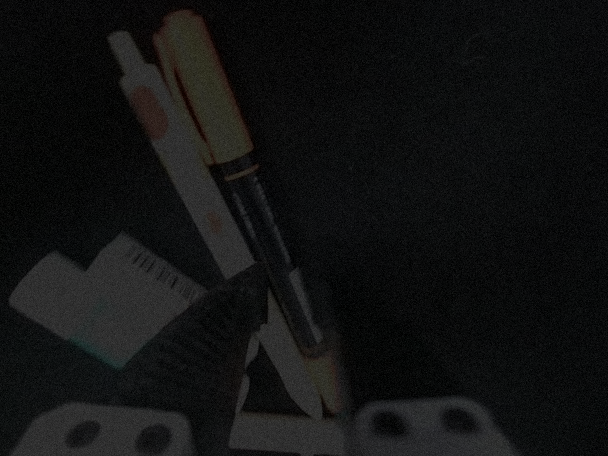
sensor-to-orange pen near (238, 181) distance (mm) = 134
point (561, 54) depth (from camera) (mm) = 127
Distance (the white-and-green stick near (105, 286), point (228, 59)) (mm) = 82
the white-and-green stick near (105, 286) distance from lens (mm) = 141
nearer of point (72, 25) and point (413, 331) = point (72, 25)
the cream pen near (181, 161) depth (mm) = 131
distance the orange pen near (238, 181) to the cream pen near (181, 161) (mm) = 18
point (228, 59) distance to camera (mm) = 128
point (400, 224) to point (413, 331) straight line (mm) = 42
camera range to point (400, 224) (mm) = 145
